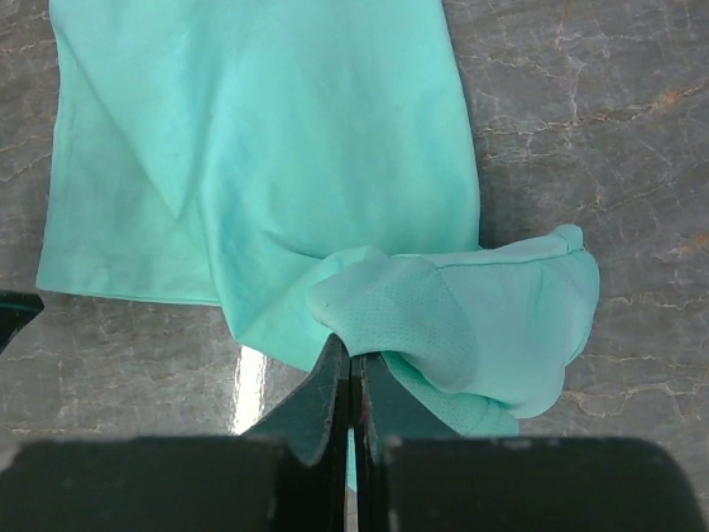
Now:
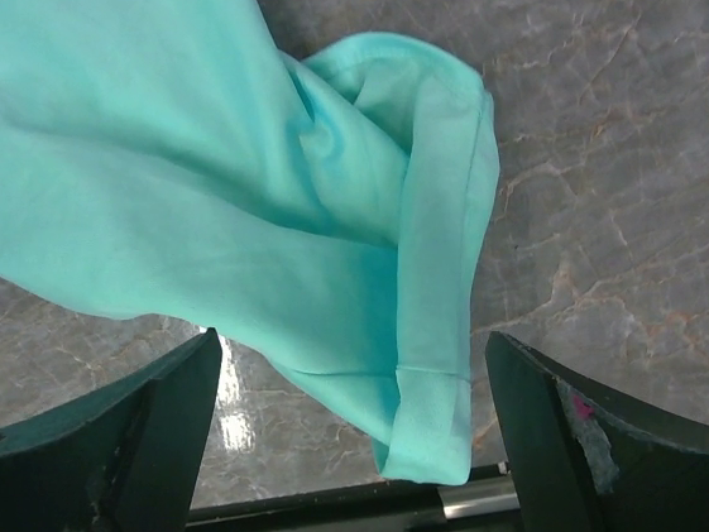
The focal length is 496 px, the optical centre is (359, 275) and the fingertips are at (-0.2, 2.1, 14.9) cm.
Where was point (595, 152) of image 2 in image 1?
[707, 387]
